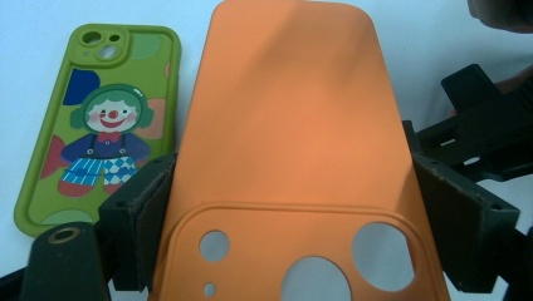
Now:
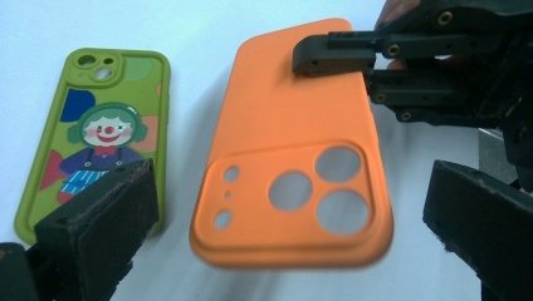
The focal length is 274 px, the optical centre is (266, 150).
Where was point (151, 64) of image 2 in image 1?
[160, 41]
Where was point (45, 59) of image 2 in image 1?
[52, 36]
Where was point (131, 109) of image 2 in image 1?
[137, 92]
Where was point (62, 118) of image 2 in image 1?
[65, 101]
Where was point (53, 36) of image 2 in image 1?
[60, 11]
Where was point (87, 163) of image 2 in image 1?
[89, 151]
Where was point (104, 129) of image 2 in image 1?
[108, 114]
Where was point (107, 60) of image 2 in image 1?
[113, 37]
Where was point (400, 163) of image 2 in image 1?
hidden
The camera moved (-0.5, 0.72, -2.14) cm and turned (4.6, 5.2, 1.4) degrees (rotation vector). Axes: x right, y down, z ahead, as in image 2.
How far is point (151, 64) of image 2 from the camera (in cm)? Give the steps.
In image 1: (160, 41)
Lens distortion: small
With the camera's turn undone = (160, 41) rotated by (-4.6, -5.2, -1.4) degrees = (131, 65)
Parallax in x = 131 - 151 = -20 px
Pixels from centre = 131 - 266 = -135 px
Depth = (focal length × move right - pixels from centre × move ahead) / parallax = (274 × (-0.5) - (-135) × (-2.14)) / (-20) = (-137 - 288.9) / (-20) = -425.9 / (-20) = 21.3 cm
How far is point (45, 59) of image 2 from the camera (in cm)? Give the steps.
In image 1: (52, 36)
Lens distortion: small
With the camera's turn undone = (52, 36) rotated by (-4.6, -5.2, -1.4) degrees = (14, 59)
Parallax in x = 14 - 45 = -31 px
Pixels from centre = 14 - 266 = -252 px
Depth = (focal length × move right - pixels from centre × move ahead) / parallax = (274 × (-0.5) - (-252) × (-2.14)) / (-31) = (-137 - 539.28) / (-31) = -676.28 / (-31) = 21.8 cm
